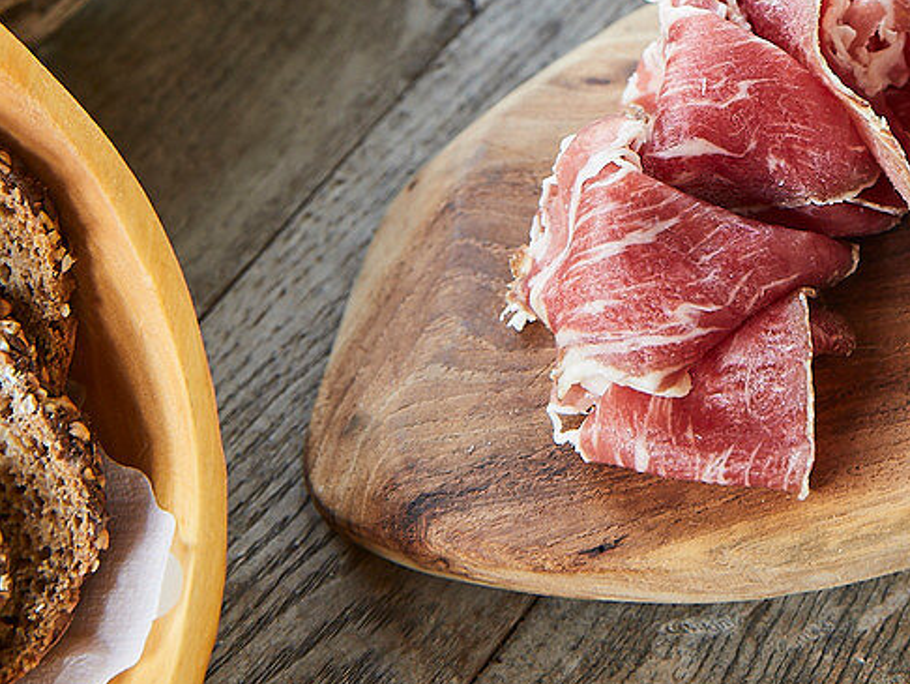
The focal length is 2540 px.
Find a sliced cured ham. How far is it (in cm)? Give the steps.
Location: (648, 267)
Endpoints: (521, 257), (851, 270)
Size in pixels = √((851 − 521)² + (270 − 257)²) = 330 px
True size ≈ 6.9 cm
Distance from the camera = focal length × true size ÷ size in pixels = 2540 × 6.9 ÷ 330 = 53.1 cm
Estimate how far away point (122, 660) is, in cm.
48.9
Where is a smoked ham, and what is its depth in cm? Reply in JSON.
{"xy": [766, 178], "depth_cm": 54.1}
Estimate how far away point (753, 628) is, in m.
0.558
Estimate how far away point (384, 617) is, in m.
0.563
